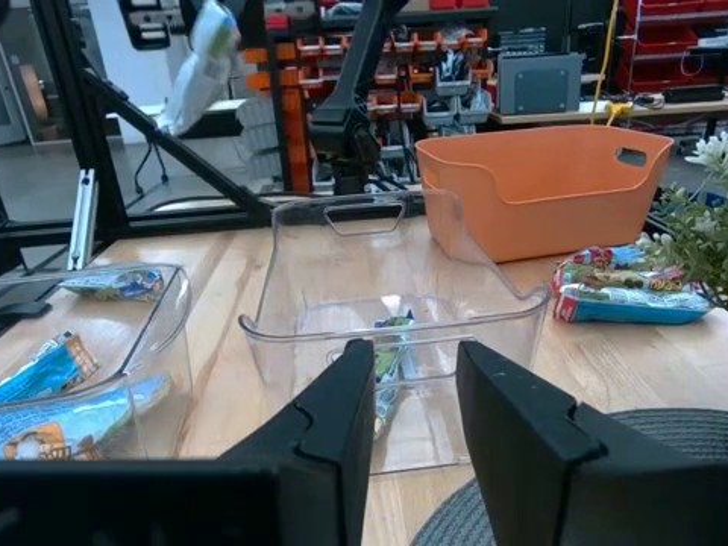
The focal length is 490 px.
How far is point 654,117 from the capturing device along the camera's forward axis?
7.352 ft

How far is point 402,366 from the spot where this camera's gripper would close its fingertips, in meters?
0.15

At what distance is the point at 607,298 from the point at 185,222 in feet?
1.89

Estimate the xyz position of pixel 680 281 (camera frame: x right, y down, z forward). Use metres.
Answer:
(0.292, 0.008, 0.450)

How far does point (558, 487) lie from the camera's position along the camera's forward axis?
0.06 m

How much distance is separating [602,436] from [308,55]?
2.31 metres

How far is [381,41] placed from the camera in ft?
2.36

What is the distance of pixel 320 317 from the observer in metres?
0.47

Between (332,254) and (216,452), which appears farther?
(332,254)

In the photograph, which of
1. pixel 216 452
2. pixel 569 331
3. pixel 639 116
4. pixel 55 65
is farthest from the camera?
pixel 639 116

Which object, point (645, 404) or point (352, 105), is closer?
point (645, 404)

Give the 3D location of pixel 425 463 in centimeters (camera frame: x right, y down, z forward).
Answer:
(3.7, 11.4, 29.6)

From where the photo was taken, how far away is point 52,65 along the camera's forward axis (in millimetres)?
626

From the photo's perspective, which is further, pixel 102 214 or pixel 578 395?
pixel 102 214

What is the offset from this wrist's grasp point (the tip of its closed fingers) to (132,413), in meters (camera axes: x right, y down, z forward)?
(-0.129, 0.052, 0.142)

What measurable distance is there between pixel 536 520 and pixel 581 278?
0.42m

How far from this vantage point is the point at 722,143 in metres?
0.24

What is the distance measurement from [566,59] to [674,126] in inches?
29.75

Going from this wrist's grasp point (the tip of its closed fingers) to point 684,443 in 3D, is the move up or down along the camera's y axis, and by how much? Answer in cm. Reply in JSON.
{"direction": "down", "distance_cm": 8.5}

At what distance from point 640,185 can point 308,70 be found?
1930 millimetres

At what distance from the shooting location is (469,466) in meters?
0.29

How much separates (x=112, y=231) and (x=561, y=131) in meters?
0.65

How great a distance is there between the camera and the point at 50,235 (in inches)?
28.67

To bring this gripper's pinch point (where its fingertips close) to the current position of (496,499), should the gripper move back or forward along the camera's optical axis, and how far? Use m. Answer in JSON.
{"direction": "back", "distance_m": 0.026}

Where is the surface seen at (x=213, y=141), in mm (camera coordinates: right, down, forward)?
(-1090, -948, 3584)

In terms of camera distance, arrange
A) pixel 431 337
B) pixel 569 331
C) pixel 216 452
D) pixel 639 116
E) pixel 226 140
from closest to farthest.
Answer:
pixel 431 337
pixel 216 452
pixel 569 331
pixel 639 116
pixel 226 140

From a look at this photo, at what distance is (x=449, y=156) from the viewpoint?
0.64 metres
